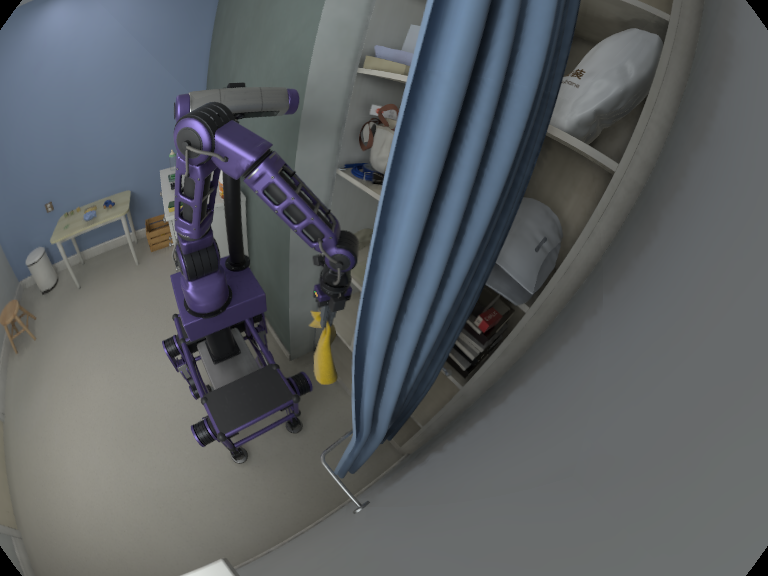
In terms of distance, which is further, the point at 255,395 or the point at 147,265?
the point at 147,265

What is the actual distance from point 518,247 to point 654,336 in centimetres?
59.3

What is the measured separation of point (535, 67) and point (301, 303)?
1330 millimetres

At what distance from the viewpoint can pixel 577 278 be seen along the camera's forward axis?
49.0 centimetres

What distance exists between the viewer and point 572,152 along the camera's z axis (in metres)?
0.629

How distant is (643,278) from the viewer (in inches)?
4.84

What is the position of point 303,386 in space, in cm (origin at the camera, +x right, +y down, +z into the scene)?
(-31.1, 38.0, 100.1)

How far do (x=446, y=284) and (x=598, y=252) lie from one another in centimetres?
35.9

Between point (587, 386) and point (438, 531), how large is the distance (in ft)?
0.347

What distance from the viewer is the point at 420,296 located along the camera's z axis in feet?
1.125

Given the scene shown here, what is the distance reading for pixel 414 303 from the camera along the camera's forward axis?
355mm

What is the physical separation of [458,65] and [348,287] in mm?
490

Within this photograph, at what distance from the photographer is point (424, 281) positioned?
12.99 inches

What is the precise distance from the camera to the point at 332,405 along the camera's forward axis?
4.873 ft

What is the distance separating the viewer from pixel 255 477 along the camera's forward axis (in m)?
1.062

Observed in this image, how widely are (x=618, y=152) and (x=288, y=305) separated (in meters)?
1.451

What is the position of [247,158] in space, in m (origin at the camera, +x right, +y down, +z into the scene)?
(-0.212, -0.201, 0.365)

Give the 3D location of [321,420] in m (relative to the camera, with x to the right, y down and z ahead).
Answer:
(-0.346, 0.734, 1.400)

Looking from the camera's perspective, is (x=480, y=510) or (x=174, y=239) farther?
(x=174, y=239)

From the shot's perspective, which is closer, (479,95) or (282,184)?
(479,95)

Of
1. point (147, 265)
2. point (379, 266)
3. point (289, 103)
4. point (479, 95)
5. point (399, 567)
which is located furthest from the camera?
point (147, 265)

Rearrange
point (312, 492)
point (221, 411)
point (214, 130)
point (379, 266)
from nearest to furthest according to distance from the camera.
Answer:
point (379, 266) → point (214, 130) → point (221, 411) → point (312, 492)

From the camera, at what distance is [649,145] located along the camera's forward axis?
11.33 inches
